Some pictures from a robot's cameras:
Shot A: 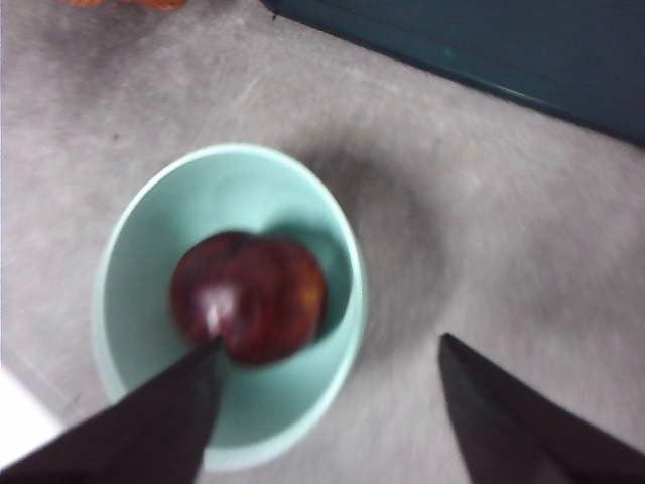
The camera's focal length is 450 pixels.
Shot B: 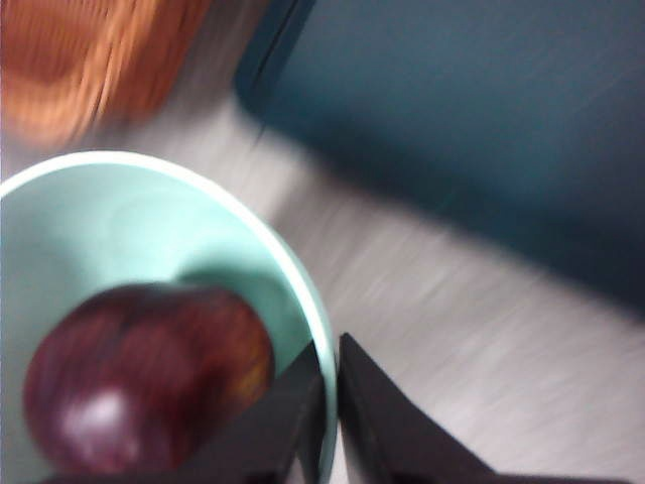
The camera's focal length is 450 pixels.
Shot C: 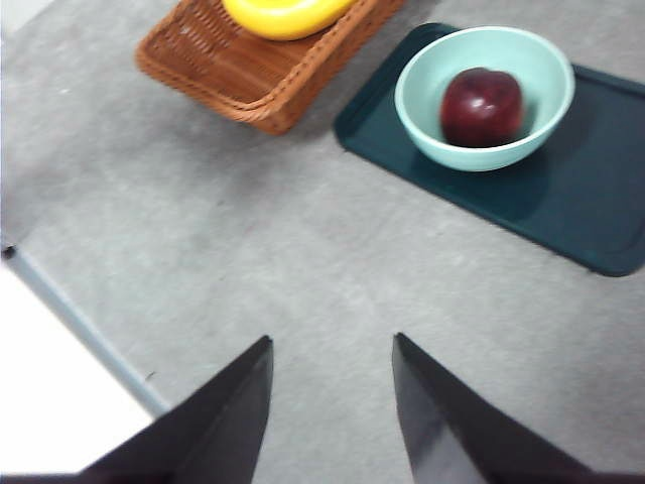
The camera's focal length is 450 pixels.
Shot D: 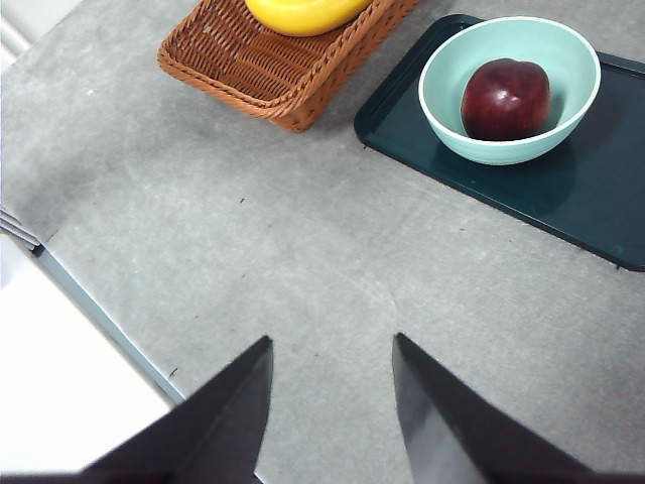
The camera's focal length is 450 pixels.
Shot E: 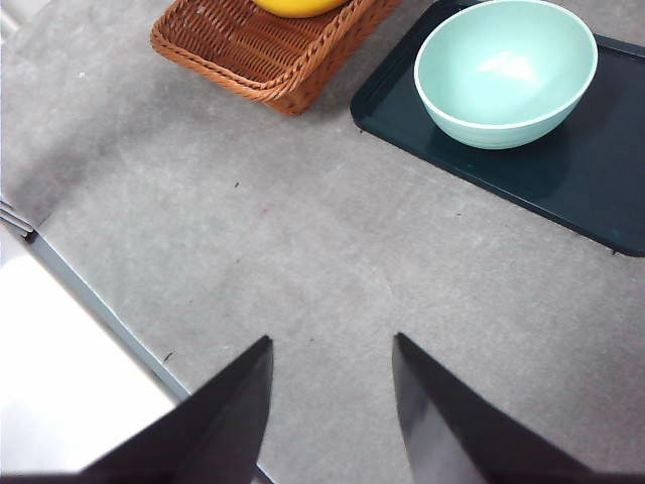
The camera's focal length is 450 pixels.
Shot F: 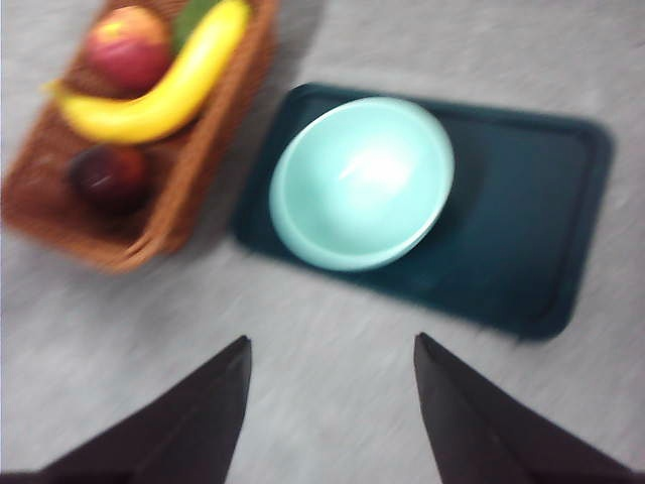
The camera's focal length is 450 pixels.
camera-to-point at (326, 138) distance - 34.2 centimeters
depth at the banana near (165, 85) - 40.0 centimeters
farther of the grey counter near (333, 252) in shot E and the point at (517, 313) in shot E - the grey counter near (333, 252) in shot E
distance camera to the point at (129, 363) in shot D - 37.5 centimeters
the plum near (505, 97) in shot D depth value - 31.8 centimeters
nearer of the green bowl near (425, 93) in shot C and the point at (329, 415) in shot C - the point at (329, 415) in shot C
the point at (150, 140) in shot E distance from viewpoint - 46.9 centimeters
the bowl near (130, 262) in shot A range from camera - 20.1 centimeters
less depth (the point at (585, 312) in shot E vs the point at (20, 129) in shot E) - the point at (585, 312) in shot E
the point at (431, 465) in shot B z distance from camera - 6.7 centimeters
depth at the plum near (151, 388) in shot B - 9.9 centimeters
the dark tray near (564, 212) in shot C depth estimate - 33.0 centimeters
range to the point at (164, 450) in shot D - 7.2 centimeters
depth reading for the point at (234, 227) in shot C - 39.8 centimeters
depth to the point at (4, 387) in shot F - 40.9 centimeters
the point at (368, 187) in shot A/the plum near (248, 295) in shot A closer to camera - the plum near (248, 295) in shot A
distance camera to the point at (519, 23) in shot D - 34.5 centimeters
